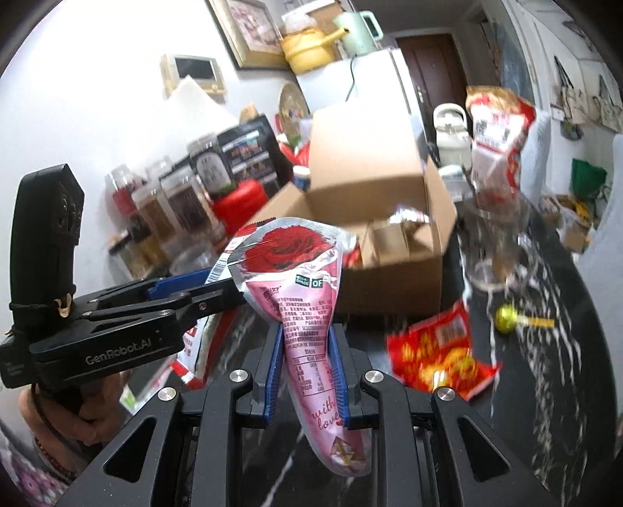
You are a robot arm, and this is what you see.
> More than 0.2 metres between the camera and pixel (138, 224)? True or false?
True.
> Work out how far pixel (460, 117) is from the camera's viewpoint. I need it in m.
Approximately 0.444 metres.
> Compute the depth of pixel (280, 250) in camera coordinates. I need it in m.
Approximately 0.138 metres.
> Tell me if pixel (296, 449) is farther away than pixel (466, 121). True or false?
False.
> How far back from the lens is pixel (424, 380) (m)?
Approximately 0.166 metres.
